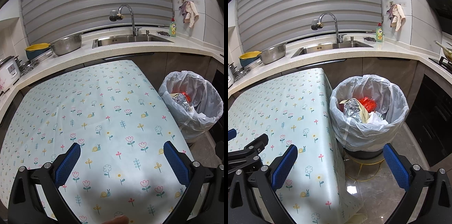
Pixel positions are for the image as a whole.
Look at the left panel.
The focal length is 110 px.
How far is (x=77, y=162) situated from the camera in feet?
0.651

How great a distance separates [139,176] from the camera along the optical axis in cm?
16.0

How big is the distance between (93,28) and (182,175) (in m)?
1.182

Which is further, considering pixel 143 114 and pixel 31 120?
pixel 31 120

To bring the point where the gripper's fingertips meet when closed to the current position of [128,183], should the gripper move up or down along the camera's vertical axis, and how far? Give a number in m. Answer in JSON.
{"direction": "down", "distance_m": 0.092}

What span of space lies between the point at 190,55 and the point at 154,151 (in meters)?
0.754

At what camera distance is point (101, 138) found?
229 mm

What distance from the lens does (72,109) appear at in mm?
311

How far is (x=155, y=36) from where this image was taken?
731mm

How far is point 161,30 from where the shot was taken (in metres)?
0.820

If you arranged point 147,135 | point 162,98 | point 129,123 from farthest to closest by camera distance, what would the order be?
1. point 162,98
2. point 129,123
3. point 147,135

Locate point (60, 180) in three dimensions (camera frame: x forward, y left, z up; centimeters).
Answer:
(6.4, 4.3, -5.4)

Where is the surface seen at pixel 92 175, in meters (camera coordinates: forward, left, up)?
(0.176, 0.041, -0.122)

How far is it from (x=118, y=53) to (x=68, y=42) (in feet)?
1.203

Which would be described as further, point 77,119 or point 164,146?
point 77,119

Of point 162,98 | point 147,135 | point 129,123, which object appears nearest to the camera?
point 147,135

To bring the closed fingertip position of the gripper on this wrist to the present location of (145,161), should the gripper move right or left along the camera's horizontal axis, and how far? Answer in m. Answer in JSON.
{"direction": "right", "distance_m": 0.050}

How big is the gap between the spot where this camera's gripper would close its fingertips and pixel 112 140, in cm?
9.6

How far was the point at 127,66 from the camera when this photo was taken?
0.448 m

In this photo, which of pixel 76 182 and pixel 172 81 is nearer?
pixel 76 182

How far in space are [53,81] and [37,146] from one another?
379mm

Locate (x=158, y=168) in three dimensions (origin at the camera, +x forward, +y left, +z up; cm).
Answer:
(16.1, -8.4, -10.6)

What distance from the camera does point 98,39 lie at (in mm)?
821

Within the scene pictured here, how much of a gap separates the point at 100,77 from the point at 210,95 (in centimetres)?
46.5

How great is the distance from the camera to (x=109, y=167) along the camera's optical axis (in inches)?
7.21

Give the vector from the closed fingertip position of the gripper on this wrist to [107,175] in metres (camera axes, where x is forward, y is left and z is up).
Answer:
(0.042, 0.021, -0.083)

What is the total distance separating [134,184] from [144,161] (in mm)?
49
